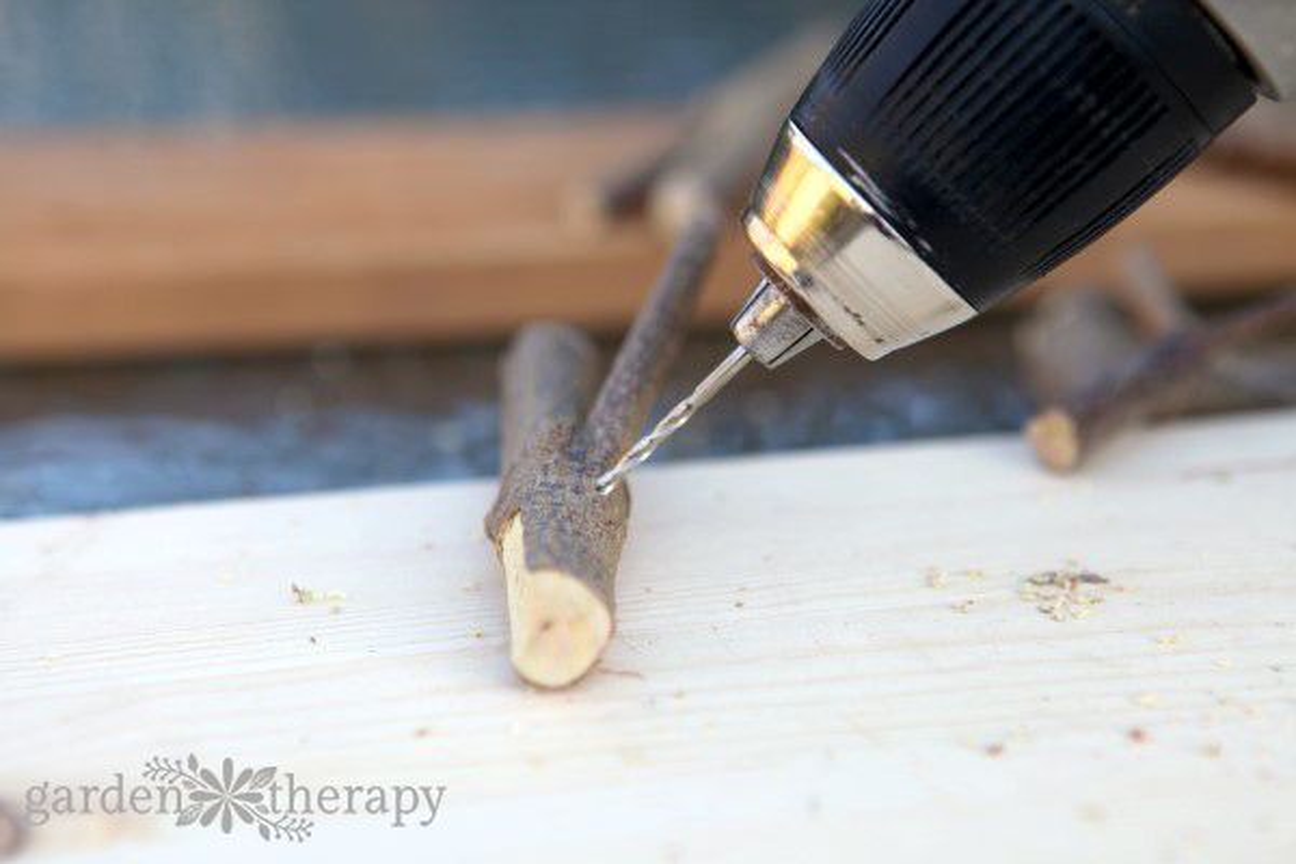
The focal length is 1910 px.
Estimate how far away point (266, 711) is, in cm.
30.0
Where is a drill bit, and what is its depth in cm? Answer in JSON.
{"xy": [675, 420], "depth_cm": 32.5}
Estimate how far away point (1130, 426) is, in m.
0.417
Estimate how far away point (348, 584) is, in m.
0.338
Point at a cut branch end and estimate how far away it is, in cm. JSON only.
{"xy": [551, 616], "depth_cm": 29.7}
